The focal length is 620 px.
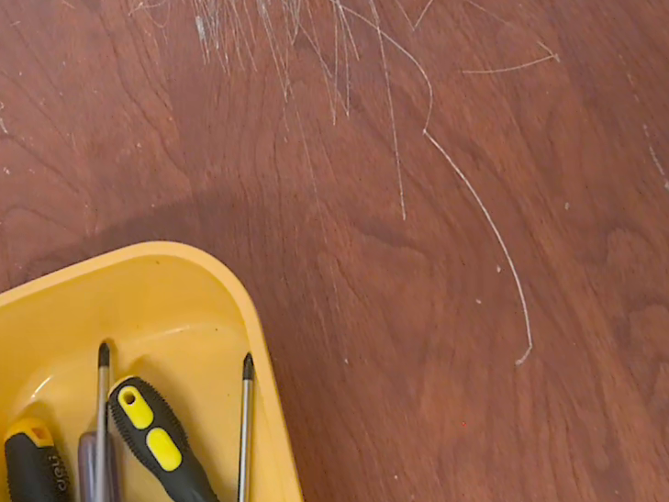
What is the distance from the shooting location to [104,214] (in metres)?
0.344

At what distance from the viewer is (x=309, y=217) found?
32.5 centimetres

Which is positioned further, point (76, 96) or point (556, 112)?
point (76, 96)

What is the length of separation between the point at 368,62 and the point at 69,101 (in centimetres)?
18.3

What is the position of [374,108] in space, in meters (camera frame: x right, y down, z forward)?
(0.017, -0.067, 0.343)

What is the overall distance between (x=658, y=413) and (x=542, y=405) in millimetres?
43

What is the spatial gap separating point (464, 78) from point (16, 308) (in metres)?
0.245

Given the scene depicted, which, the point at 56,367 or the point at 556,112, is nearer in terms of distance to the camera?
the point at 56,367

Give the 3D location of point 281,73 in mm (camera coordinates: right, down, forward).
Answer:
(-34, -91, 360)

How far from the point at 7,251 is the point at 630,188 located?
1.074ft

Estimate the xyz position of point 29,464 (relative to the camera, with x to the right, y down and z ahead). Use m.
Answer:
(-0.147, 0.095, 0.267)

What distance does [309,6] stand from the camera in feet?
1.226

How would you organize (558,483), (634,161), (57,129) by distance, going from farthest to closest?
1. (57,129)
2. (634,161)
3. (558,483)

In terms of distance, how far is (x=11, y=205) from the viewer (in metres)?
0.356

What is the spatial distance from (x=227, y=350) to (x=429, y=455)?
0.105 metres

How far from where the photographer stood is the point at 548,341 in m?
0.287

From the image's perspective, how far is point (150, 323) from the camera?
0.298 metres

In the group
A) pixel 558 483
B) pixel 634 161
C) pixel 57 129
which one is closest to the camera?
pixel 558 483

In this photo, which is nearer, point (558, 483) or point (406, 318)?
point (558, 483)

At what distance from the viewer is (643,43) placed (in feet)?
1.099

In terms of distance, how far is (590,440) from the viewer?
0.270m

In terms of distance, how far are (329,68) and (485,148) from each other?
0.309 feet

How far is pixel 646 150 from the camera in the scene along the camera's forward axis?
31.5 cm
